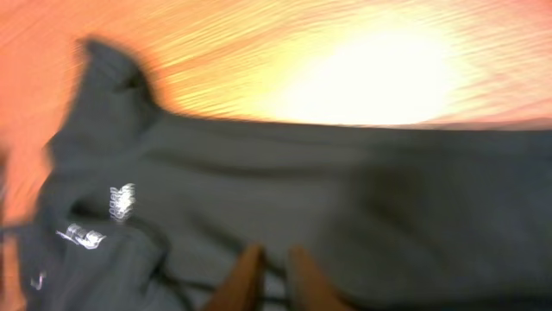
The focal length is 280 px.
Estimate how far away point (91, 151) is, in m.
0.347
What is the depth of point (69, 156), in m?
0.357
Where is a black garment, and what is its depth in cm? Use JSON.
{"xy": [415, 208], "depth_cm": 22.8}
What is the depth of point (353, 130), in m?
0.245
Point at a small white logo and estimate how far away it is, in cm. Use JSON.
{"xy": [122, 202], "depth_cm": 33.9}
